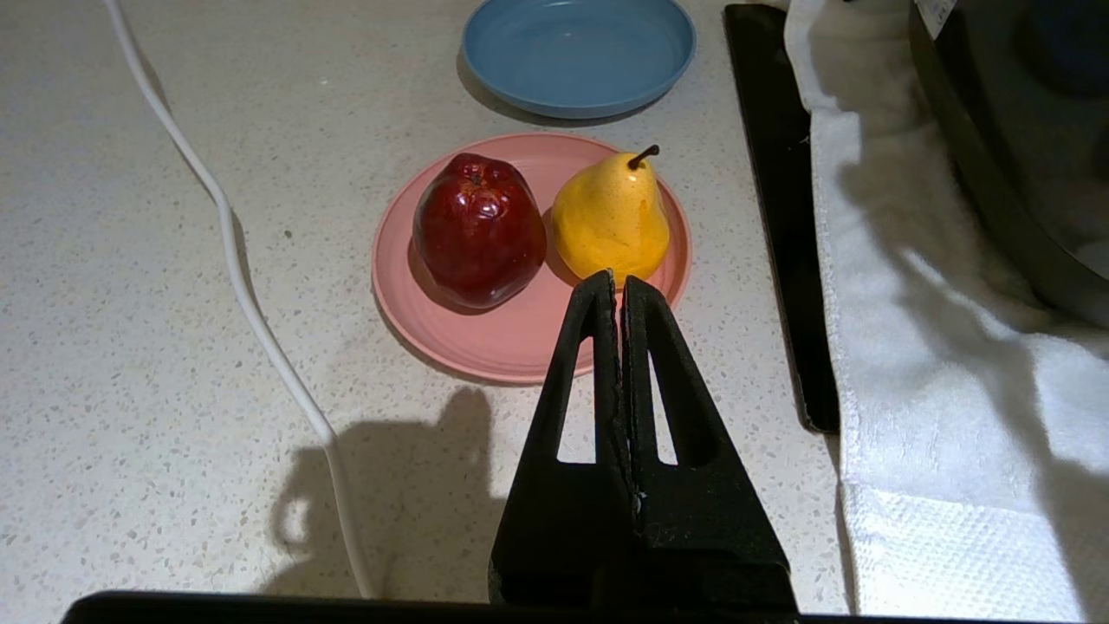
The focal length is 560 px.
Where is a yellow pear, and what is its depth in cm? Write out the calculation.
Location: (611, 217)
Edges: (550, 229), (666, 211)
Apparent size = √((666 − 550)² + (229 − 211)²) = 117 px
Actual size ≈ 6.1 cm
Distance = focal length × actual size / apparent size = 560 × 6.1 / 117 = 29.2 cm
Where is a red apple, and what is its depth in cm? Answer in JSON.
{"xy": [476, 229], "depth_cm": 26.1}
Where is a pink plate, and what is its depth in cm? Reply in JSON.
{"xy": [485, 338], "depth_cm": 30.3}
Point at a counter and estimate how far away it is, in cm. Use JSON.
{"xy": [174, 433], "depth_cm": 27.7}
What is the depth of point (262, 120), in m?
0.405
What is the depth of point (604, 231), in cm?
28.4
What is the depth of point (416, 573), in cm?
24.5
